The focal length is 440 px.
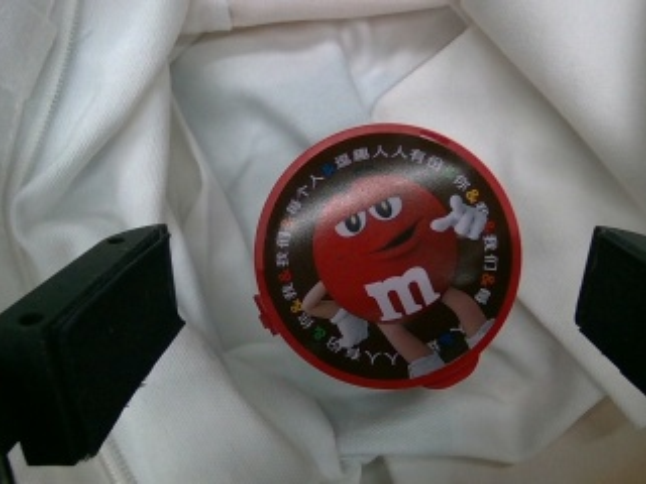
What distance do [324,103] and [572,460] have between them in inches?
6.53

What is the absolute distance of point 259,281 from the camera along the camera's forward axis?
10.8cm

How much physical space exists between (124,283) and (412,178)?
6.6 centimetres

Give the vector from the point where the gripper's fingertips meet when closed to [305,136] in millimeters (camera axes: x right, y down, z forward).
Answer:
(-23, -46, 72)

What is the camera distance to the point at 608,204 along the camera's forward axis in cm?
16.2

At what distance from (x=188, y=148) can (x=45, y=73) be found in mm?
57

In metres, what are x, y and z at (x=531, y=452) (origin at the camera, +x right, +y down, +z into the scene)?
(0.072, 0.073, 0.147)

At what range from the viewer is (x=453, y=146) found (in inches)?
4.13

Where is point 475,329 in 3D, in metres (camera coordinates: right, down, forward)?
(0.036, 0.021, 0.101)

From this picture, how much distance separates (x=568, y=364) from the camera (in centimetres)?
14.8

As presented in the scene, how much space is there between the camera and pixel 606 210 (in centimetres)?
16.2

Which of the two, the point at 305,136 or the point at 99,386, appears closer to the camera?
the point at 99,386

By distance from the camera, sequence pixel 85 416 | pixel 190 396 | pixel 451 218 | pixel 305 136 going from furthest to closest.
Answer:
pixel 305 136 → pixel 190 396 → pixel 451 218 → pixel 85 416

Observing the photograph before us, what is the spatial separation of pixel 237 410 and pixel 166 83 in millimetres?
113

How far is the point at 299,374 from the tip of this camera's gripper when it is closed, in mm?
72

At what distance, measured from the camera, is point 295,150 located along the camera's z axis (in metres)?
0.188

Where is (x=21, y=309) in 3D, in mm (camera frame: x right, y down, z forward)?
(-43, 10, 65)

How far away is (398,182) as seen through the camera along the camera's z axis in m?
0.104

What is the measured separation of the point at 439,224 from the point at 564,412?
0.092m

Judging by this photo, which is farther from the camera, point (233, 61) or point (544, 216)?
point (233, 61)

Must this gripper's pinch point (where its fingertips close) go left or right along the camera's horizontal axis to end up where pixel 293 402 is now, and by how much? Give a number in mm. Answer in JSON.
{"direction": "left", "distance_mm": 25}

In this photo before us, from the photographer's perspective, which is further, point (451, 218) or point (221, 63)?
point (221, 63)

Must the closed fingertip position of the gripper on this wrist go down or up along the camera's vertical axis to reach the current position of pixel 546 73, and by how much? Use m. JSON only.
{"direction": "up", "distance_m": 0.060}

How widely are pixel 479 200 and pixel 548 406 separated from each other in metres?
0.093

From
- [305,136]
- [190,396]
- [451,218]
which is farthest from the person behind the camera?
[305,136]

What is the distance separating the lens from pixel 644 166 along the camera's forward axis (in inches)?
5.61

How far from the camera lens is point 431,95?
18.0 cm
